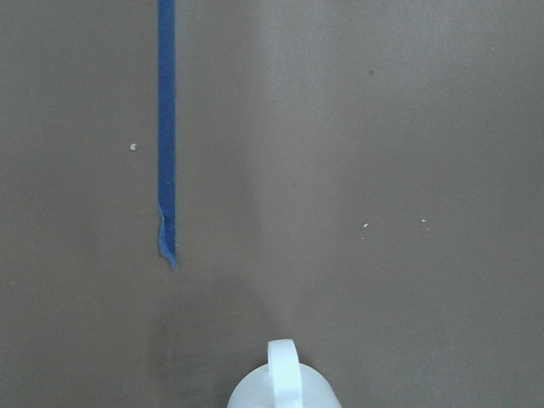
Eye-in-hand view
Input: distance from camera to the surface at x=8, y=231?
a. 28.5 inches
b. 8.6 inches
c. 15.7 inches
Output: b. 8.6 inches
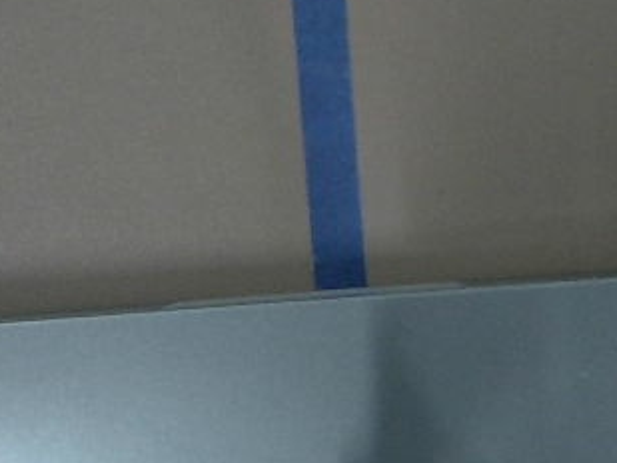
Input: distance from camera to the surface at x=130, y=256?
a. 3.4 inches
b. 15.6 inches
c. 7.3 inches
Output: c. 7.3 inches
